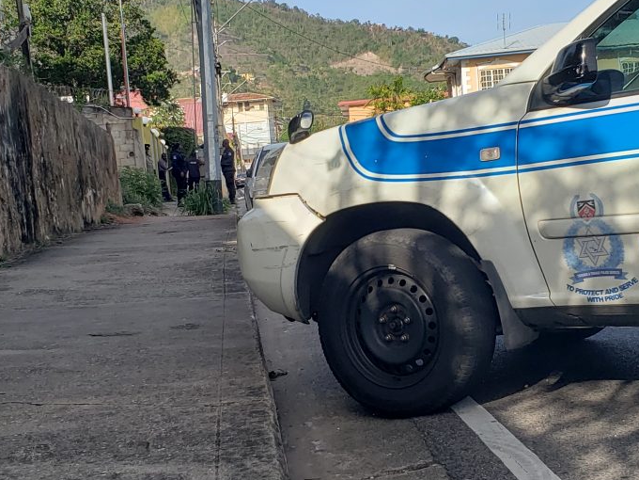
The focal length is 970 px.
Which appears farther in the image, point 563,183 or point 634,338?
point 634,338

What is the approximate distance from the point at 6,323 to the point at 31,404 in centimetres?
264

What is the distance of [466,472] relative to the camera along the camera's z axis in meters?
3.71

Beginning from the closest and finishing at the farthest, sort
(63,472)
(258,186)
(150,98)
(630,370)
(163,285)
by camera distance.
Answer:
1. (63,472)
2. (630,370)
3. (163,285)
4. (258,186)
5. (150,98)

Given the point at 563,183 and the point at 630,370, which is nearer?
the point at 563,183

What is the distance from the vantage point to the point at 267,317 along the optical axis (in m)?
8.24

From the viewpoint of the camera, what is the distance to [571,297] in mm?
4070

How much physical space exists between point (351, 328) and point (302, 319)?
407 millimetres

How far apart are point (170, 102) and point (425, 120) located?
204 feet

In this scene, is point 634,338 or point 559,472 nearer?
point 559,472

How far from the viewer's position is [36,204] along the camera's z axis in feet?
45.9

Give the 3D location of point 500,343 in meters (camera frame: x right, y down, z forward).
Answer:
(1.17, 0.67, 6.24)

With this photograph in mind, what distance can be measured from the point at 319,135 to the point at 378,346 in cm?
109

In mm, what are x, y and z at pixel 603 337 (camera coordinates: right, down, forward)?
(1777, 608, 5996)

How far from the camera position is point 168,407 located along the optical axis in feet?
14.7

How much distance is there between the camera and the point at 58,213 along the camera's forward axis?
15665 millimetres

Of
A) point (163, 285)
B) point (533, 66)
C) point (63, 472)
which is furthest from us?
point (163, 285)

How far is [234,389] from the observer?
15.7 ft

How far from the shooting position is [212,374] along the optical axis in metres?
5.17

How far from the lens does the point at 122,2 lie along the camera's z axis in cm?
5129

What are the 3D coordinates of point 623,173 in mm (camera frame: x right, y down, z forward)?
(1227, -268, 3885)

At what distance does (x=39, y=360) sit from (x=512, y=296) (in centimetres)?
286

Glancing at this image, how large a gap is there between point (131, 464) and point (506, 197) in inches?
74.4
